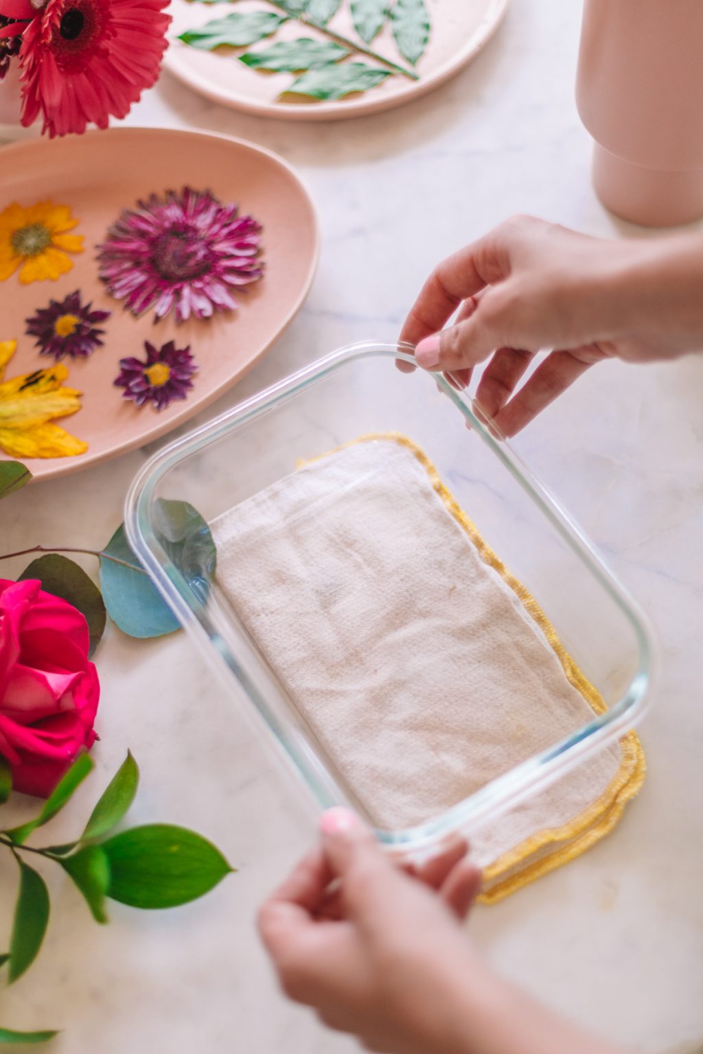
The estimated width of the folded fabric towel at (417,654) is 11.5 cm.
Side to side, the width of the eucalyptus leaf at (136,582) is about 5.1 cm.
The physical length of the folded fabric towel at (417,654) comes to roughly 21.7 cm.
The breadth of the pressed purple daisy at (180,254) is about 8.2 cm.
